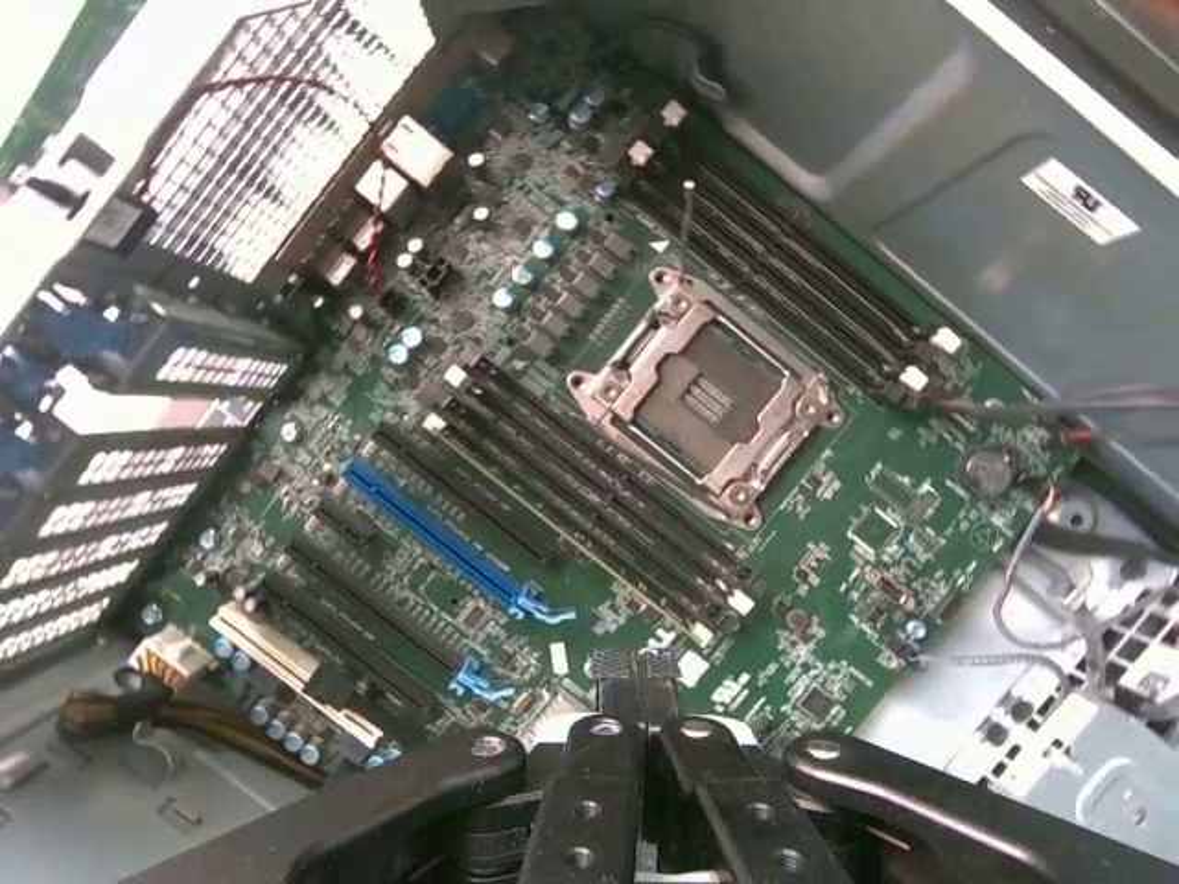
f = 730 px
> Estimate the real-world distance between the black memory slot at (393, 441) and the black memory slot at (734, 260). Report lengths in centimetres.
16.1 cm.
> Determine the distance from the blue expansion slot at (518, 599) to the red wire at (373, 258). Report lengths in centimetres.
14.6 cm.
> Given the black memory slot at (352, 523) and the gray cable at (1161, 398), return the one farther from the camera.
The black memory slot.
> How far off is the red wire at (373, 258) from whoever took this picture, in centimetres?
27.2 cm.
